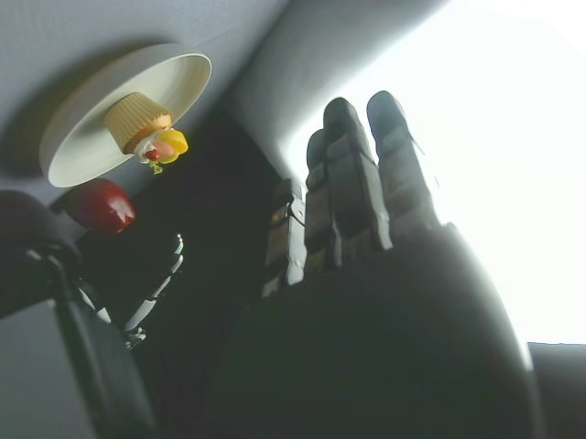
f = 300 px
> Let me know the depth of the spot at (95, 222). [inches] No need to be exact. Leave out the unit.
17
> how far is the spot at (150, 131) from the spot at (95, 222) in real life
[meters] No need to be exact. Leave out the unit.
0.21
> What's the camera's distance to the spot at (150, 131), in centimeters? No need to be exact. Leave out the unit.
30
